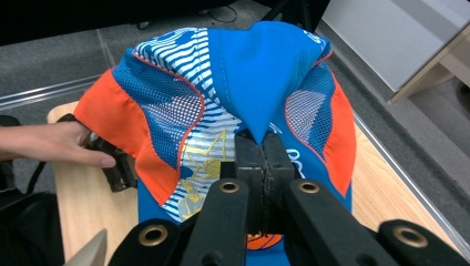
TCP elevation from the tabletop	326 mm
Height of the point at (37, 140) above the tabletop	110 mm
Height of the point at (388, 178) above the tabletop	0 mm
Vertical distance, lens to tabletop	423 mm
